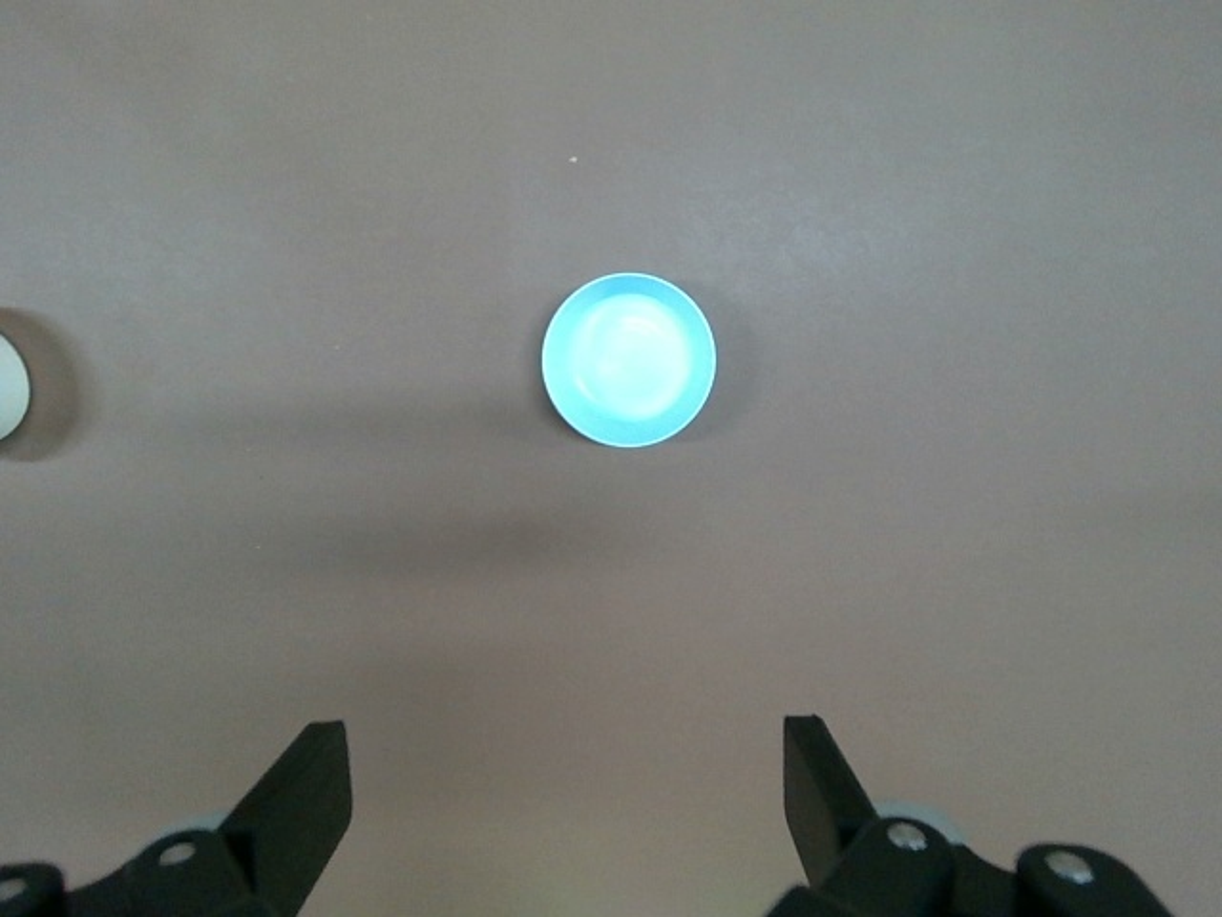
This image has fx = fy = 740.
[INFO] the blue bowl located at (631, 354) breadth: 12.1 centimetres.
